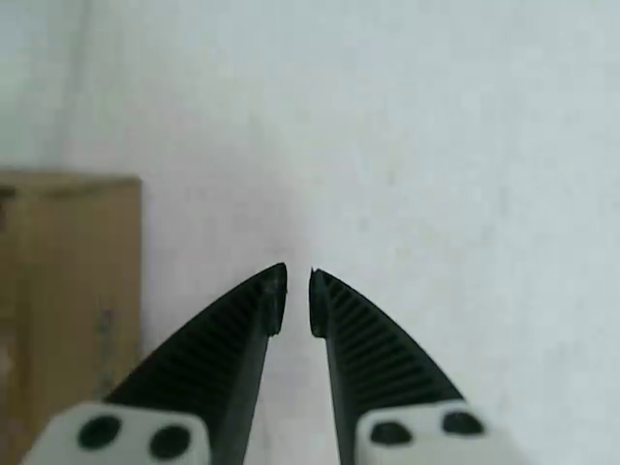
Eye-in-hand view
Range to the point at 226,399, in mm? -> 85
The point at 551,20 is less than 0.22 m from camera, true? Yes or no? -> Yes.
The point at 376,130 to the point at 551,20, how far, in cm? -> 7.1
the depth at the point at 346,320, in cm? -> 11.1
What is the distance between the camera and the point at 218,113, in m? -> 0.160
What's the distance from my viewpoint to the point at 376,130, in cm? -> 15.8
